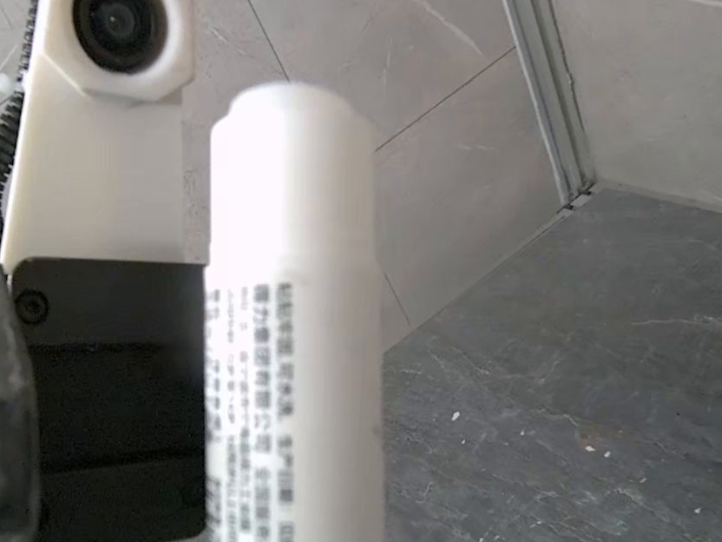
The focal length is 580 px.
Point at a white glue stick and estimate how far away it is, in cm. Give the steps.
Pixel: (296, 512)
Edge pixels: (207, 467), (382, 466)
Apparent size = sqrt((382 - 207)^2 + (467 - 466)^2) = 175 px
Real size: about 2.2 cm
Depth = focal length * real size / apparent size = 580 * 2.2 / 175 = 7.3 cm
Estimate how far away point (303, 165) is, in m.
0.071
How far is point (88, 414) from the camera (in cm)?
14.2
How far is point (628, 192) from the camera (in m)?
0.694
